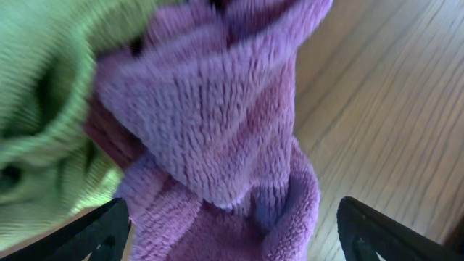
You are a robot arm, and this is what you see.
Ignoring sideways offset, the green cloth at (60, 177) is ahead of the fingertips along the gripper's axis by 17 mm.
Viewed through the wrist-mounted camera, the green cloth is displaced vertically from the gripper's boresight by 6 mm up.
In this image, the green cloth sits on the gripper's left.
